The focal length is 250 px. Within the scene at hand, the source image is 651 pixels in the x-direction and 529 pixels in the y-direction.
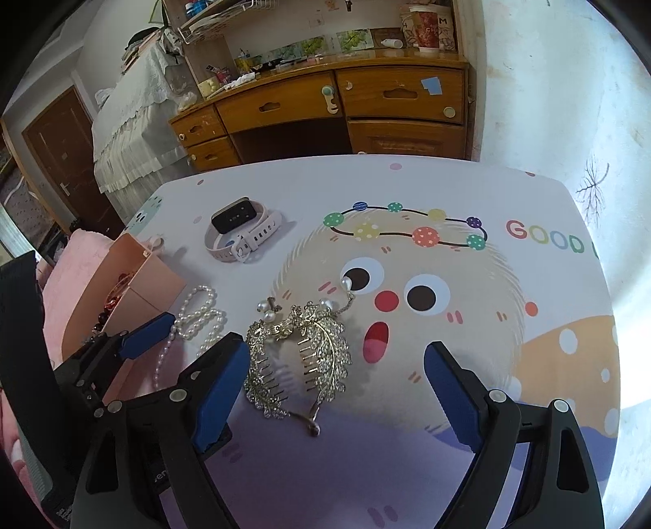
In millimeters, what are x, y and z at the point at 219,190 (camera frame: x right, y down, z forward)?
(-157, -121, 294)

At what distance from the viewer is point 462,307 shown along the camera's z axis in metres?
0.141

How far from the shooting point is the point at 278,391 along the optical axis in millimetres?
134

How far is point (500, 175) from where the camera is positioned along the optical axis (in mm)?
203

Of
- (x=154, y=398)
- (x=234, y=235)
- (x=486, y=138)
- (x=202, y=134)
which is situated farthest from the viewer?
(x=202, y=134)

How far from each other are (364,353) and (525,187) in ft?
0.730

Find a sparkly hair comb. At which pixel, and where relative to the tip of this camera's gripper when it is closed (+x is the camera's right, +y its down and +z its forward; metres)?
(301, 358), offset (-0.022, 0.010, 0.016)

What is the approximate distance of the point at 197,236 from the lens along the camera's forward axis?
245 mm

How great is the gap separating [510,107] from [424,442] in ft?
1.140

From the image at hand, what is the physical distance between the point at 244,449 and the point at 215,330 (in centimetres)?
8.9

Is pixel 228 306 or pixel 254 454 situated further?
pixel 228 306

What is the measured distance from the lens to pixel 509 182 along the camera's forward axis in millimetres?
194

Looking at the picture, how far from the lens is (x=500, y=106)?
0.203 meters

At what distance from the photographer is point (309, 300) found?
0.167m

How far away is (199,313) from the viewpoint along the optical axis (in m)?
0.181

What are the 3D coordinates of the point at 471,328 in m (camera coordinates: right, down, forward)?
(0.080, 0.028, 0.132)

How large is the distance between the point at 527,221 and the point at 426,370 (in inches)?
6.31

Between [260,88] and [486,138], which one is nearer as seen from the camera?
[486,138]
